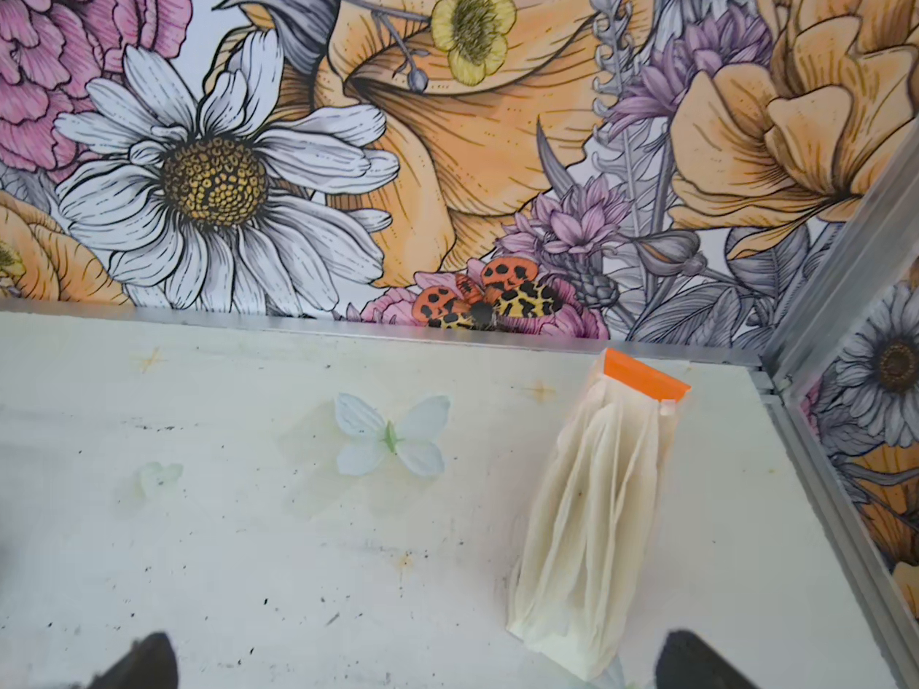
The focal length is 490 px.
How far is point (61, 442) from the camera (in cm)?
41.6
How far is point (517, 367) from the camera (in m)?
0.47
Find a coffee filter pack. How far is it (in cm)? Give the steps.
Position in the image: (596, 522)
Edge pixels: (551, 660), (638, 360)
Size in the image = sqrt((638 - 551)^2 + (660 - 360)^2) = 312 px
Real size: about 18.0 cm
Depth = focal length * real size / size in the image = 490 * 18.0 / 312 = 28.3 cm
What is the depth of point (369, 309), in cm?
53.3
